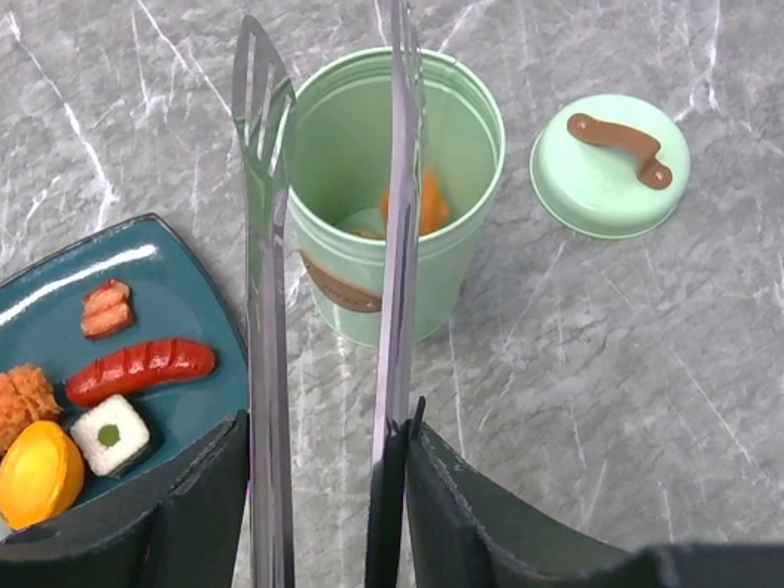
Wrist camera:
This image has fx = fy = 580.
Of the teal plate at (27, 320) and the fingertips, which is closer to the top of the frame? the teal plate at (27, 320)
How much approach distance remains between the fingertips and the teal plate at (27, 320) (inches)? about 7.4in
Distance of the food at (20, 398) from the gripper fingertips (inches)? about 11.2in
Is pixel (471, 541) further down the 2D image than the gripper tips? yes
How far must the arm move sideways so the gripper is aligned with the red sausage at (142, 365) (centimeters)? left by 12.6cm
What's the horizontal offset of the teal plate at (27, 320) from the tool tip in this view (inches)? left by 8.6in
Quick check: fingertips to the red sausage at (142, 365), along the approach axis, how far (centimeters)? about 14.5cm
